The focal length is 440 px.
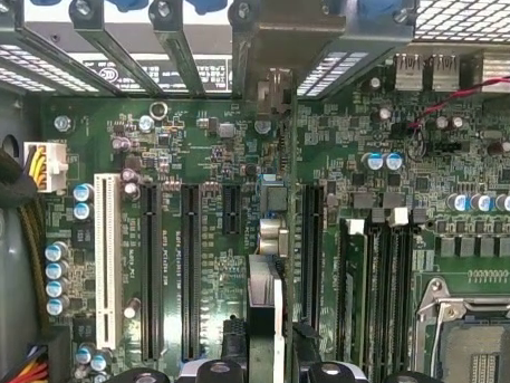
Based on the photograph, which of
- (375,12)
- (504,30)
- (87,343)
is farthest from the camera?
(87,343)

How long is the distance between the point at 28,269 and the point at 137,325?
6.1 centimetres

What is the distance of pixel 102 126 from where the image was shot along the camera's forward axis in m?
0.22

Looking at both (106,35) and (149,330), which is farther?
(149,330)

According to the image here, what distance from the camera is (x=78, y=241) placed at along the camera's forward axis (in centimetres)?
21.7

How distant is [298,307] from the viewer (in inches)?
8.89

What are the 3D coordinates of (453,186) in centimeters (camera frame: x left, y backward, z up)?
(-10.3, -22.9, 0.2)

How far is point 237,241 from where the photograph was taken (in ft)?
0.74

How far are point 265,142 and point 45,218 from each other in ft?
0.39

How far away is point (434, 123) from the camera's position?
0.730 feet

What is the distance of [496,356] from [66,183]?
242mm

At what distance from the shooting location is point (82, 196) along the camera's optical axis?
0.700 feet

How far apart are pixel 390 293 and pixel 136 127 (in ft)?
0.51

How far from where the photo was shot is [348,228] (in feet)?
0.69

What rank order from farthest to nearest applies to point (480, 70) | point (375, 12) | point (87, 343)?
1. point (87, 343)
2. point (480, 70)
3. point (375, 12)

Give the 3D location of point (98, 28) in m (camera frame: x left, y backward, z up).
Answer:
(0.040, -0.113, 0.042)

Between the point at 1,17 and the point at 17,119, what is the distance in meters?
0.11

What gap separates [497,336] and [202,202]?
172 millimetres

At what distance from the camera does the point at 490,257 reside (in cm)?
23.1

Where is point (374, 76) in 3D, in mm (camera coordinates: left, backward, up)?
(-59, -220, 57)

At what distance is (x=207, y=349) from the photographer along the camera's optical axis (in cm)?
22.7

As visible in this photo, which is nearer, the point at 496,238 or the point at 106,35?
the point at 106,35

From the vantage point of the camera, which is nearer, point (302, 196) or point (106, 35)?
point (106, 35)
